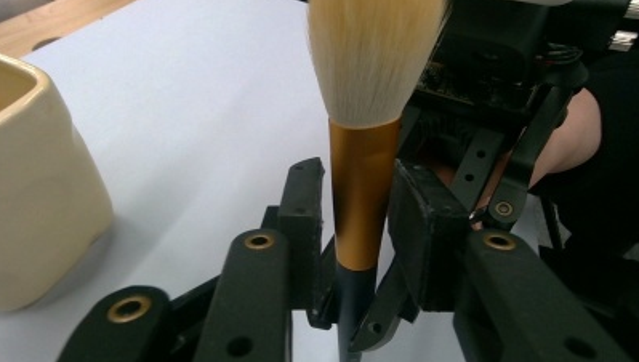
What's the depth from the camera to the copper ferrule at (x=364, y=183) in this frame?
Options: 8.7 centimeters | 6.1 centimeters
8.7 centimeters
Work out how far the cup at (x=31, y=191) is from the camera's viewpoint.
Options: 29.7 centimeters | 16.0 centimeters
16.0 centimeters
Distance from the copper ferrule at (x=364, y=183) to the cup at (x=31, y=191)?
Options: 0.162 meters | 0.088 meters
0.162 meters
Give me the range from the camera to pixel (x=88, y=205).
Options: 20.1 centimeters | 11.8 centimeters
20.1 centimeters
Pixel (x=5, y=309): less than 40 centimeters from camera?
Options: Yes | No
Yes
